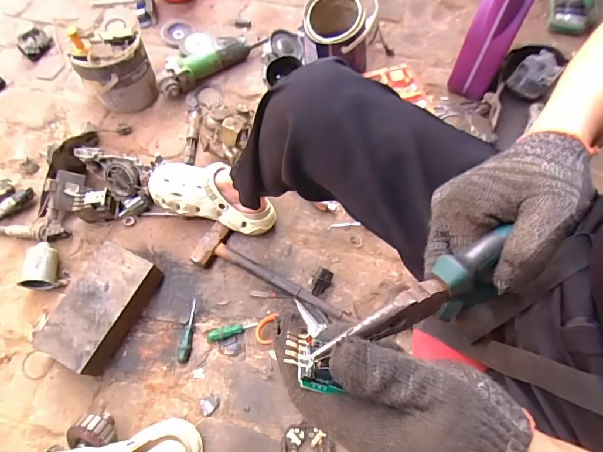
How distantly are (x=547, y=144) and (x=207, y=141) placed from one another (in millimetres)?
695

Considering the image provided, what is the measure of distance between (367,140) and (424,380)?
25.8 centimetres

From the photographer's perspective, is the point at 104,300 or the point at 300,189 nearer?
the point at 300,189

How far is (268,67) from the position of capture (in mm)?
936

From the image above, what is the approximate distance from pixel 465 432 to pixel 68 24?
51.20 inches

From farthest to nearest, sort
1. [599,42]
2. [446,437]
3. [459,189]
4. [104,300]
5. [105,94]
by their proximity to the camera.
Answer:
[105,94]
[104,300]
[599,42]
[459,189]
[446,437]

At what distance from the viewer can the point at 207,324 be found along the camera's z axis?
0.773 meters

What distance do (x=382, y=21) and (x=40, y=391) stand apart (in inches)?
45.11

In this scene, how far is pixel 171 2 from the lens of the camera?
109.1cm

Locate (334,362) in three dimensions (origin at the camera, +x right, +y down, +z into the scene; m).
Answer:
(0.016, 0.065, 0.190)

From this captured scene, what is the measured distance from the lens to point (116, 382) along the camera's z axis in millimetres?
725

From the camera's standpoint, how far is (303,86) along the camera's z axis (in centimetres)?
40.7

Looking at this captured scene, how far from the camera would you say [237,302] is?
0.787 m

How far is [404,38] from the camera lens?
1.070 metres

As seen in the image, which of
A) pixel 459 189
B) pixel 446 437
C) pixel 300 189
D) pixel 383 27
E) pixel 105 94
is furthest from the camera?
pixel 383 27

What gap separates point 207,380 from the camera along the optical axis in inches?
28.61

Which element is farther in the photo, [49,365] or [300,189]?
[49,365]

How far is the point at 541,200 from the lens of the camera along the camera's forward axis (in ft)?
0.754

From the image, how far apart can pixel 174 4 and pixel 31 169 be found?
581 mm

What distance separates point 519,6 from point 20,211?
1.113 meters

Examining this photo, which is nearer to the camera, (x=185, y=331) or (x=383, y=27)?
(x=185, y=331)

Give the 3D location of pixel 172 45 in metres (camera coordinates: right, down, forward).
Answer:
(-0.334, -0.466, 1.034)

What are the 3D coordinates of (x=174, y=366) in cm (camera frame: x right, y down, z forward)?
(-23.4, 26.0, 73.9)
